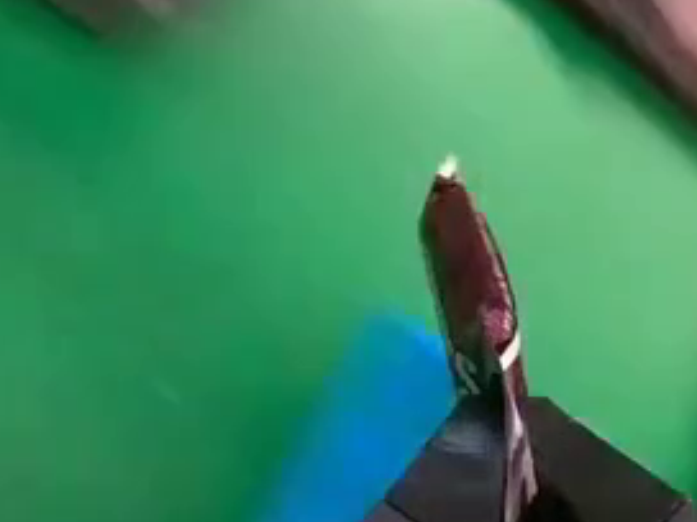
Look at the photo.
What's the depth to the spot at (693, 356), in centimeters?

34

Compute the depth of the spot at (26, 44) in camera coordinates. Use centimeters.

27

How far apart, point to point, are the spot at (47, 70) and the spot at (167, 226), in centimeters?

6

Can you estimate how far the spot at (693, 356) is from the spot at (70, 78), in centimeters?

26

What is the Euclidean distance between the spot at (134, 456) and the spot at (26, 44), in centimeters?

13

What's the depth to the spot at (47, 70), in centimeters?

27

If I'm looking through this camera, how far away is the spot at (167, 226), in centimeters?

27

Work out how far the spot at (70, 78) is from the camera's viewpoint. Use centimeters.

27

